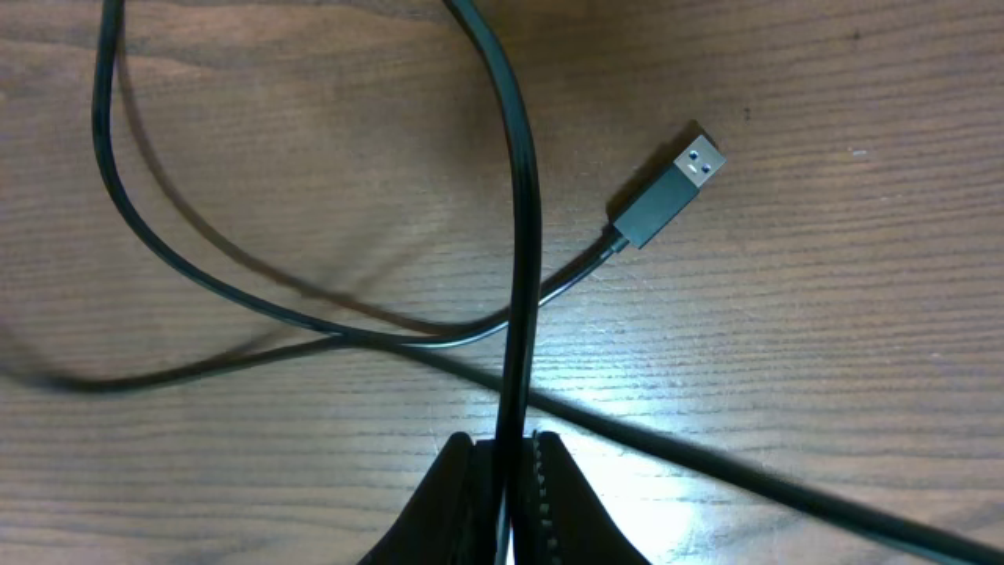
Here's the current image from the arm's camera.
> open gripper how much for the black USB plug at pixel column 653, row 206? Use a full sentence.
The span of the black USB plug at pixel column 653, row 206 from edge to edge is 1.3 centimetres.
